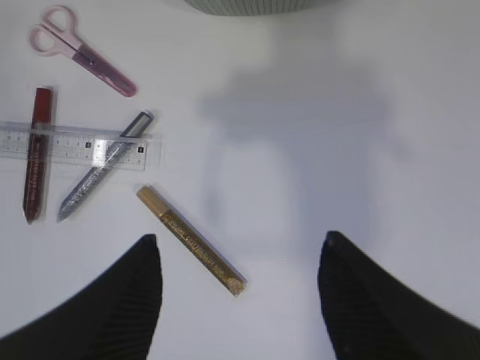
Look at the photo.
Which of the gripper's sides, left or right, faces the scissors from the wrist camera's view?
left
Swinging the camera left or right: which one points it more away from the scissors?
right
